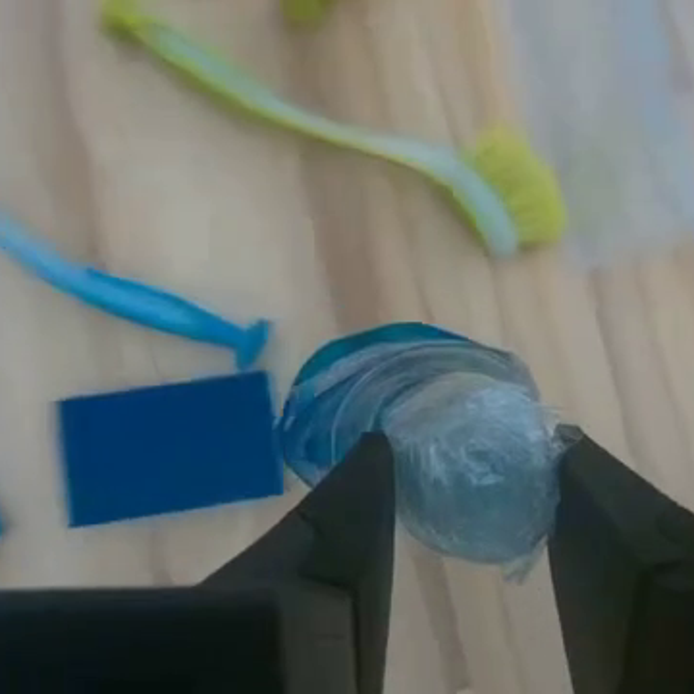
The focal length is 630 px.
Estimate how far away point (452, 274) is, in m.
0.343
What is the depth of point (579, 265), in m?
0.350
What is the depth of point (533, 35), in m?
0.359
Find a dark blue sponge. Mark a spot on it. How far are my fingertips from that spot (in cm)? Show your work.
Where the fingertips would meet: pixel (461, 457), depth ≈ 10.9 cm
Dark blue sponge: pixel (168, 444), depth ≈ 30.8 cm
Ahead = object depth − fingertip depth = 30.8 − 10.9 = 19.9 cm
Right of the fingertips ≈ -12.5 cm
Down from the fingertips ≈ 2.8 cm
Total distance = √(ahead² + right² + down²) = √(19.9² + (-12.5)² + 2.8²) = 23.7 cm
